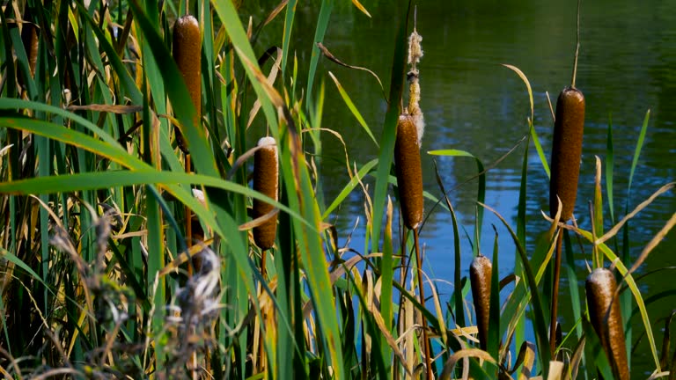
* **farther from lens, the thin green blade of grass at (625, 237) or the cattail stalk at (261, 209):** thin green blade of grass
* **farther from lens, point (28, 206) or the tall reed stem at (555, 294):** point (28, 206)
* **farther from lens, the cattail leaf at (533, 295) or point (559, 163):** point (559, 163)
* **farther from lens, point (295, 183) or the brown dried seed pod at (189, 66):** brown dried seed pod at (189, 66)
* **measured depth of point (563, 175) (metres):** 1.693
